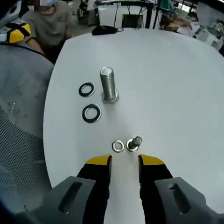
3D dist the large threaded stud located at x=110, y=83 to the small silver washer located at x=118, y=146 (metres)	0.096
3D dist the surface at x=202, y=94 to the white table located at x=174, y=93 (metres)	0.100
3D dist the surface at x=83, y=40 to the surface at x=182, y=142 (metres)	0.484
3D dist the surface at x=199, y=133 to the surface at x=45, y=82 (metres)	0.421
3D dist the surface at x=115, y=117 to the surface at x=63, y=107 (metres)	0.111
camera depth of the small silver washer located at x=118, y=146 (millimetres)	150
